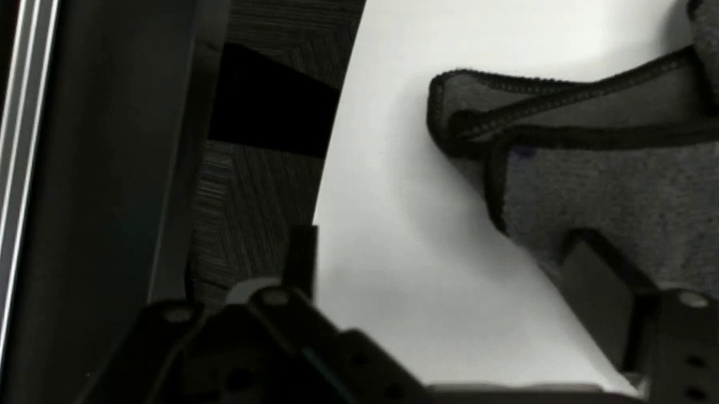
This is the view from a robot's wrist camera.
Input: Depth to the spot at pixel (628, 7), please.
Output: 0.221 m
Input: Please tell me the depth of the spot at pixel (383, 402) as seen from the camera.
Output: 0.085 m
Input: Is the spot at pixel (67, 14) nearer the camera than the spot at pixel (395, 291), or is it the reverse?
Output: the spot at pixel (67, 14)
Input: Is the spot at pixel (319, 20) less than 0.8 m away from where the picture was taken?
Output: nope
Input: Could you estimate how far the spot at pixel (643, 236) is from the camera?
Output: 0.175 m
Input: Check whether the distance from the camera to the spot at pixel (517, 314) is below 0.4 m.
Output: yep
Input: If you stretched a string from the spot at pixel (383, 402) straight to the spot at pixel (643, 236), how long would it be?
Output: 0.121 m
